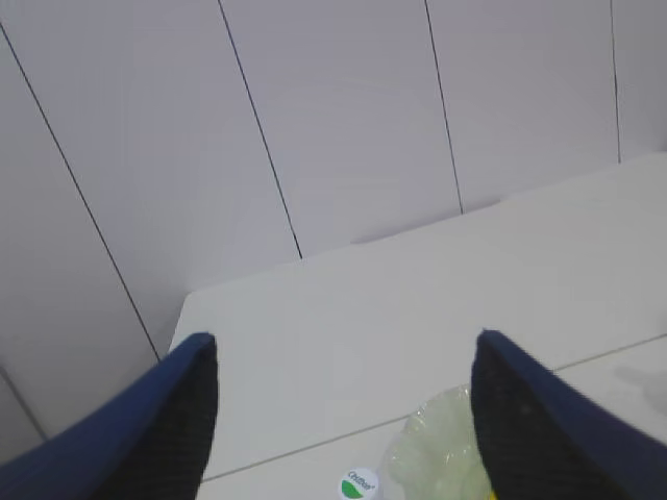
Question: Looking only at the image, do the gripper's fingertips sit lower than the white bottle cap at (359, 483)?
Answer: no

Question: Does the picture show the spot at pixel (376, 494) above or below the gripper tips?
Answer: below

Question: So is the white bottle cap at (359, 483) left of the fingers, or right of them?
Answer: right

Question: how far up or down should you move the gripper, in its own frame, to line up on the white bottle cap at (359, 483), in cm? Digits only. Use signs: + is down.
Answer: 22.0

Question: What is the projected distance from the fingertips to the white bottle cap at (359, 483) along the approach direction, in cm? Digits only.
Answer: 17.3

